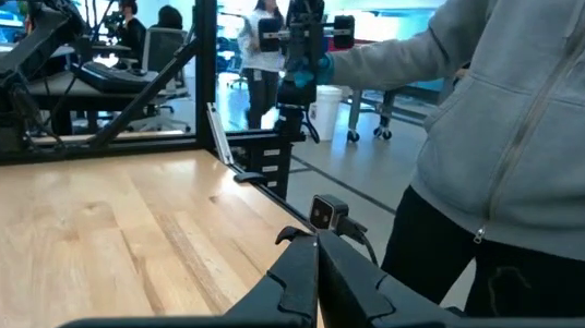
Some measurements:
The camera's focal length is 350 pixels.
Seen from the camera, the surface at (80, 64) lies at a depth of 1.170 m.
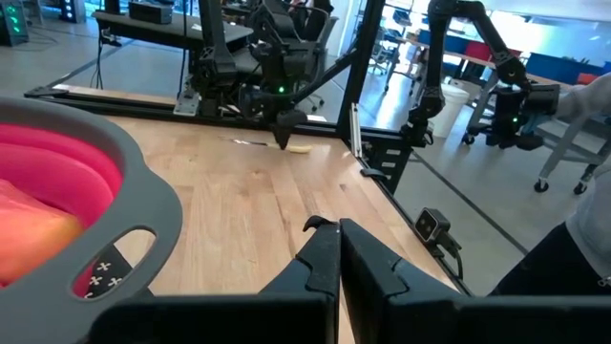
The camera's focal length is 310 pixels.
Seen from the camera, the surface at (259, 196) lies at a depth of 0.552 m.
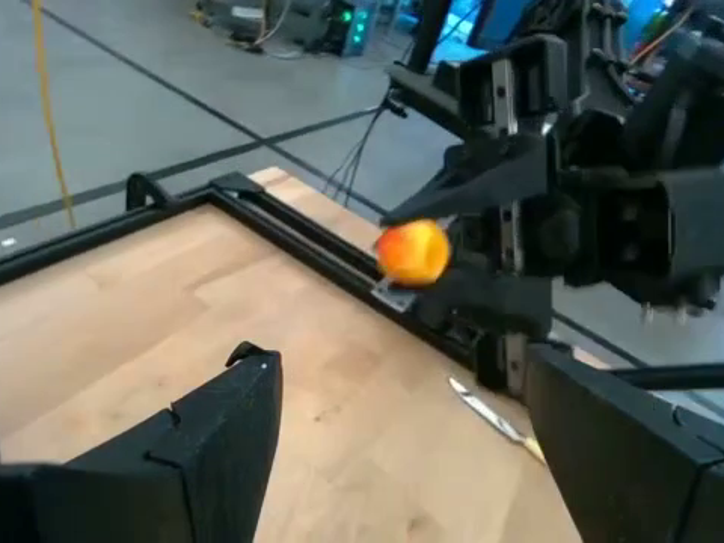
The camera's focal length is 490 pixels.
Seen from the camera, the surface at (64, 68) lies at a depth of 2.853 m.
